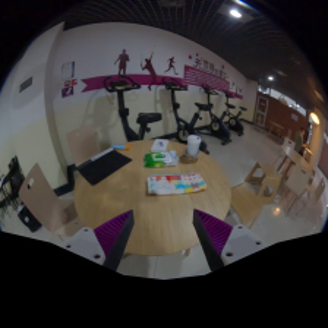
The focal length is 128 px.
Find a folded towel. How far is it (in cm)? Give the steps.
Pixel: (176, 185)
Edge pixels: (147, 183), (205, 183)
Size in pixels = 205 − 147 = 58 px
True size ≈ 30.0 cm
Distance from the camera = focal length × true size ÷ size in pixels = 128 × 30.0 ÷ 58 = 66.2 cm
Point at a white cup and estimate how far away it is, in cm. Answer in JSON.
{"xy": [194, 145], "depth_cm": 79.5}
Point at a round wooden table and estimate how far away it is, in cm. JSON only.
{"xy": [125, 205], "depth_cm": 52.7}
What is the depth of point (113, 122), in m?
2.115
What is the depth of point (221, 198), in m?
0.580
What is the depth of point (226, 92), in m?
3.701
